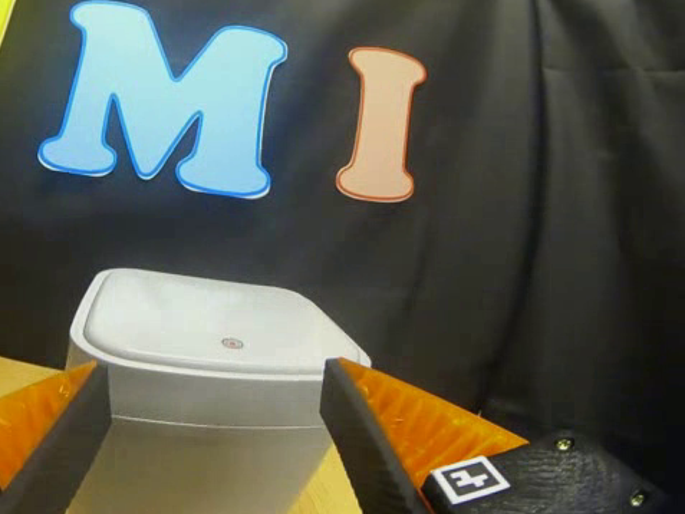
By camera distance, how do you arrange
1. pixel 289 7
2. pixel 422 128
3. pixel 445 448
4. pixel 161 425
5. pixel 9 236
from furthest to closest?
pixel 422 128 > pixel 289 7 > pixel 9 236 > pixel 161 425 > pixel 445 448

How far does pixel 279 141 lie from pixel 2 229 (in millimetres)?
450

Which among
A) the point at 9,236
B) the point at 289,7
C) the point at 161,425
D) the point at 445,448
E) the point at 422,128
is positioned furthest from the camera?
the point at 422,128

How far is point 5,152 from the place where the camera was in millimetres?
496

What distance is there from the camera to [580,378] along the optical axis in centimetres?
80.6

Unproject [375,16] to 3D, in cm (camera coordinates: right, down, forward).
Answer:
(8.4, -48.0, 72.5)

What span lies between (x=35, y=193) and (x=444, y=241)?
70.4cm

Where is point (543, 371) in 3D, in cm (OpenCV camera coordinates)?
(42.5, 27.9, 85.9)

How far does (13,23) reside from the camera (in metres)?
0.452

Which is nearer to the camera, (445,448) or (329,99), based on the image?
(445,448)

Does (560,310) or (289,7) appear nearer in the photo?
(289,7)

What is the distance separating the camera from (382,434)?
0.374 ft

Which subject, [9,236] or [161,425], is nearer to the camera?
[161,425]

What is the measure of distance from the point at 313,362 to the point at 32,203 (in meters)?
0.510

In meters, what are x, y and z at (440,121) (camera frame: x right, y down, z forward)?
(0.195, -0.278, 0.823)

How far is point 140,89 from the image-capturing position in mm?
560

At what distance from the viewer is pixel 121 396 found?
0.696 feet

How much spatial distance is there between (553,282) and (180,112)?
2.566ft

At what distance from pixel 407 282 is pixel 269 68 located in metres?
0.488

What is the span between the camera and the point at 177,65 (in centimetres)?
58.3

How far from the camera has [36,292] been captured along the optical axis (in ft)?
1.849

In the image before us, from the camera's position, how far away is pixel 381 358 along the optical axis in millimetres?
853

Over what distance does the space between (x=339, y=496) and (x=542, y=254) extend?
25.33 inches
